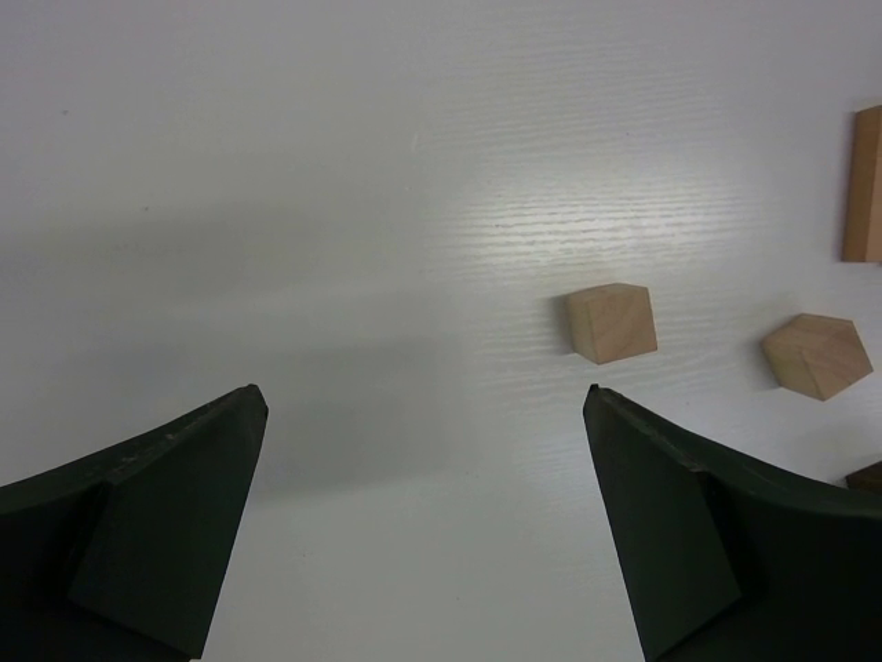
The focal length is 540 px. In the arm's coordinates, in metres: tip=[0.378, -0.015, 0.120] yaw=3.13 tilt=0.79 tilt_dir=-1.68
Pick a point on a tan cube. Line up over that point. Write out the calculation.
Tan cube: at (611, 316)
Going straight down, the gripper lands at: (409, 349)
Offset right in the picture: about 0.089 m
Offset up in the picture: about 0.016 m
Picture right, in the arm's axes = (cos(yaw), sin(yaw)) = (cos(3.13), sin(3.13)) = (-1.000, 0.012)
Picture up, in the arm's axes = (-sin(yaw), cos(yaw)) = (-0.012, -1.000)
Move = offset right * picture right + offset up * picture up = 0.089 * (-1.000, 0.012) + 0.016 * (-0.012, -1.000) = (-0.089, -0.015) m
Target = tip + move = (0.378, -0.015) + (-0.089, -0.015) = (0.289, -0.030) m
Length of the move = sqrt((-0.089)^2 + (-0.015)^2) = 0.090 m
Lined up before the move (within 0.02 m)? 0.090 >= 0.02, so no
